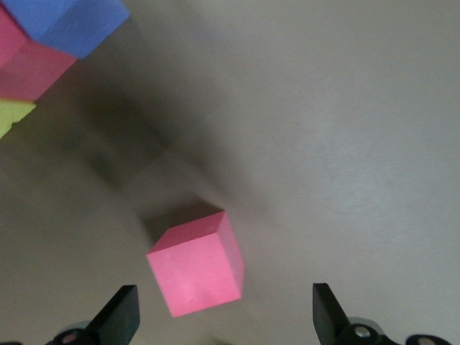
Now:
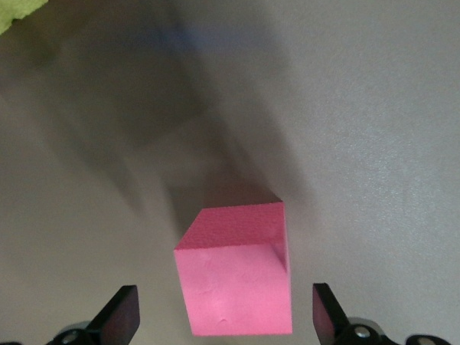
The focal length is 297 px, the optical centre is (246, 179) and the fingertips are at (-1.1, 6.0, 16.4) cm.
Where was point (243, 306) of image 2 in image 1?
[202, 285]
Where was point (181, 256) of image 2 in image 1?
[152, 258]
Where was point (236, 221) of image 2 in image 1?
[190, 228]
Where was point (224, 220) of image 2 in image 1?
[182, 230]
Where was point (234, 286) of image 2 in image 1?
[193, 271]
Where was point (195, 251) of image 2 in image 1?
[161, 252]
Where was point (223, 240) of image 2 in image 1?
[180, 241]
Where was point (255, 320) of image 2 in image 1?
[213, 294]
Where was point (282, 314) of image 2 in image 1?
[230, 285]
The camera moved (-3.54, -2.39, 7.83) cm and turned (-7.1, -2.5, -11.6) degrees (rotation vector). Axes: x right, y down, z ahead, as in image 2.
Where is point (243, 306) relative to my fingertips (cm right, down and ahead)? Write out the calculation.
Match in image 1: (202, 285)
Lens distortion: small
Corrected for the turn = (202, 285) rotated by (7.1, 2.5, 11.6) degrees = (200, 236)
Parallax in y = 236 - 306 = -70 px
Pixels from centre = 236 - 179 = 57 px
Depth = (focal length * move down - pixels from centre * move ahead) / parallax = (297 * (-2.39) - 57 * 7.83) / (-70) = (-709.83 - 446.31) / (-70) = -1156.14 / (-70) = 16.5 cm
Right of the camera = (x - centre x) * depth / focal length = (243 - 246) * 16.5 / 297 = -0.2 cm
Down from the camera = (y - centre y) * depth / focal length = (306 - 179) * 16.5 / 297 = 7.1 cm
Offset = (right, down, depth) - fingertips = (-0.2, 7.1, 16.5) - (-1.1, 6.0, 16.4) = (0.9, 1.1, 0.1) cm
Is that point where the fingertips would close? maybe
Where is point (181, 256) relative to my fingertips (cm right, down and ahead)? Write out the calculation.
Match in image 1: (152, 258)
Lens distortion: small
Corrected for the turn = (152, 258) rotated by (7.1, 2.5, 11.6) degrees = (158, 201)
Parallax in y = 201 - 256 = -55 px
Pixels from centre = 201 - 179 = 22 px
Depth = (focal length * move down - pixels from centre * move ahead) / parallax = (297 * (-2.39) - 22 * 7.83) / (-55) = (-709.83 - 172.26) / (-55) = -882.09 / (-55) = 16.0 cm
Right of the camera = (x - centre x) * depth / focal length = (181 - 246) * 16.0 / 297 = -3.5 cm
Down from the camera = (y - centre y) * depth / focal length = (256 - 179) * 16.0 / 297 = 4.1 cm
Offset = (right, down, depth) - fingertips = (-3.5, 4.1, 16.0) - (-1.1, 6.0, 16.4) = (-2.4, -1.9, -0.4) cm
Is that point where the fingertips would close? no
